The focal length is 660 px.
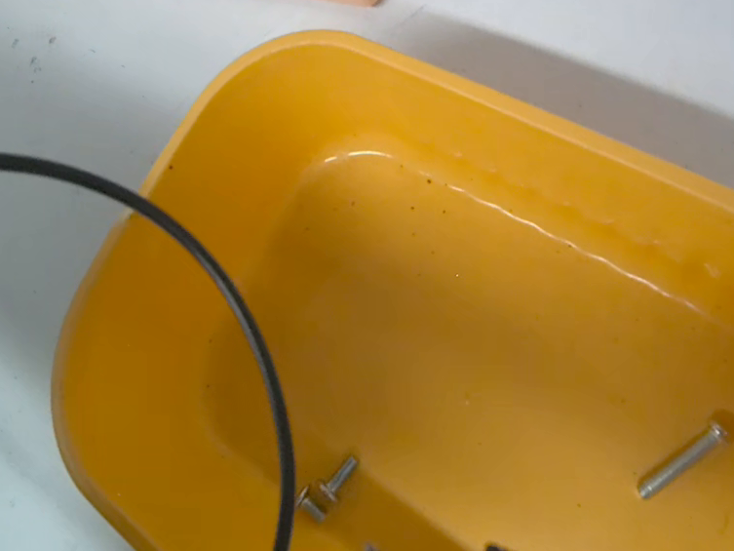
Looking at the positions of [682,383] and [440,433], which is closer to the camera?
[682,383]

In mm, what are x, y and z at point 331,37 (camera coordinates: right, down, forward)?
(-12, -79, 228)

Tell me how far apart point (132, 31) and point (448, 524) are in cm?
28.0

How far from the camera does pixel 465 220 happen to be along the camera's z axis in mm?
259

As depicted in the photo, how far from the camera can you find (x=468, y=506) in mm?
234

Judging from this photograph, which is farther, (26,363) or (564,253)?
(26,363)

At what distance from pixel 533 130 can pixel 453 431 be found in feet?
0.351

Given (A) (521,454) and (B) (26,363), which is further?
(B) (26,363)

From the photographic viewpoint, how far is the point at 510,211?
0.252 metres

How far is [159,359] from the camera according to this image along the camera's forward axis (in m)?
0.267

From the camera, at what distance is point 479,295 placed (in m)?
0.250

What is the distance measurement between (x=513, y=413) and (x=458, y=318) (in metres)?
0.038

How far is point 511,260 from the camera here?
24.9cm

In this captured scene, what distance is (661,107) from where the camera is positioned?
243 millimetres

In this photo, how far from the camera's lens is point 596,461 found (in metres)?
0.223

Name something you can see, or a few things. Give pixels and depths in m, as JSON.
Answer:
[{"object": "long screw", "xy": [684, 460], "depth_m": 0.210}]

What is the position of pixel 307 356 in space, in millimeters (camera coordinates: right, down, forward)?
(-22, 29, 270)

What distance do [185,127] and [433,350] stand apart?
0.400 feet
